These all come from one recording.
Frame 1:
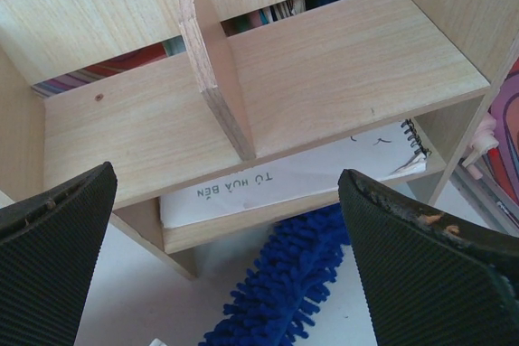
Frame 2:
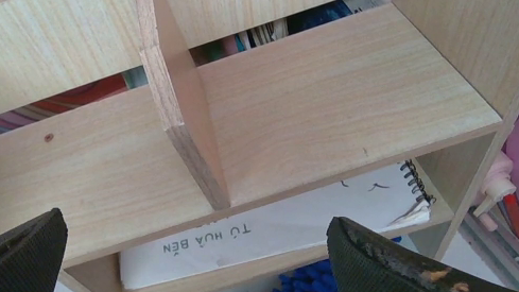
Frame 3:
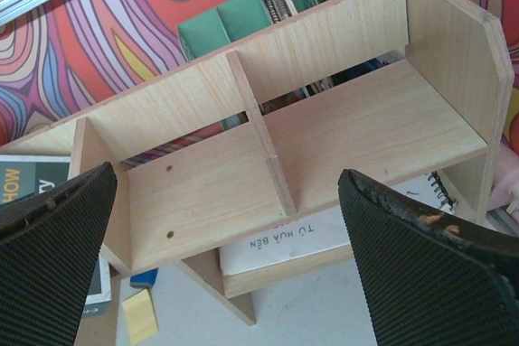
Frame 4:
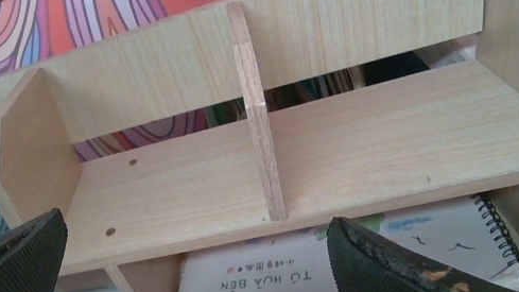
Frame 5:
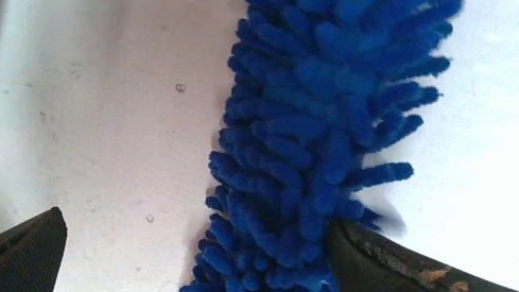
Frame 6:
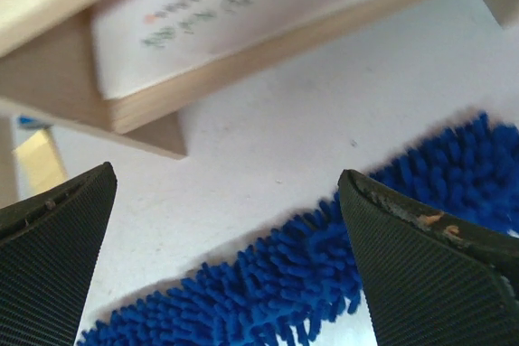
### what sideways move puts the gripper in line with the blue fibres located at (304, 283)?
0.060 m to the right, roughly.

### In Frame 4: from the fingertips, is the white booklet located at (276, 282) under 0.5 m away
yes

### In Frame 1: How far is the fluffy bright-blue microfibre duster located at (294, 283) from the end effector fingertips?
Around 0.269 m, I'd say.

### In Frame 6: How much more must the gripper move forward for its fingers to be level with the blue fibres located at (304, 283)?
About 0.008 m, forward only.

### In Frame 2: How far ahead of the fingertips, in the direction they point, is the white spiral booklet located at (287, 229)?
0.124 m or so.

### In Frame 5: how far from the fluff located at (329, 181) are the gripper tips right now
0.052 m in a straight line.

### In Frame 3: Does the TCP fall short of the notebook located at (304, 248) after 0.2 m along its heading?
no

